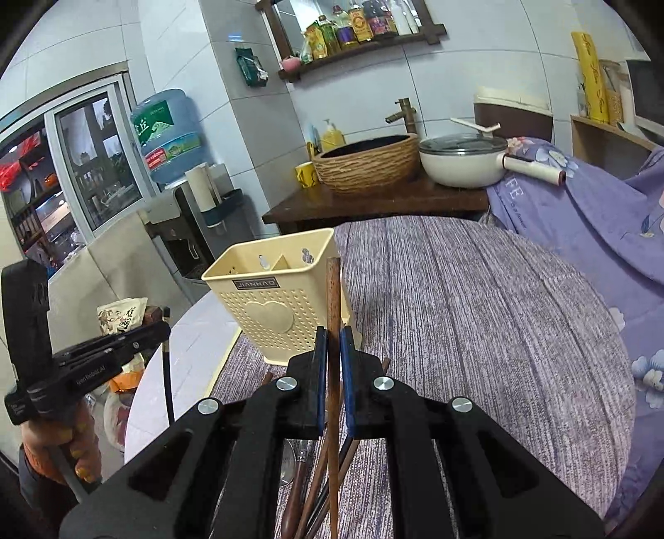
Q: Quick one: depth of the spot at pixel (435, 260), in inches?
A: 16.2
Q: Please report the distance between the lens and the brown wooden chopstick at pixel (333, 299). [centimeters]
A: 12.0
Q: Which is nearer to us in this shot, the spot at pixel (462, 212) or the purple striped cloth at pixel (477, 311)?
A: purple striped cloth at pixel (477, 311)
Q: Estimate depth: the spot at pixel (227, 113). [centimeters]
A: 80.0
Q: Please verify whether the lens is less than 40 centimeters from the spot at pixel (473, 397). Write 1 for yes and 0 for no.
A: 1
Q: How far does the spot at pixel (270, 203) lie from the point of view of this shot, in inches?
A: 39.6
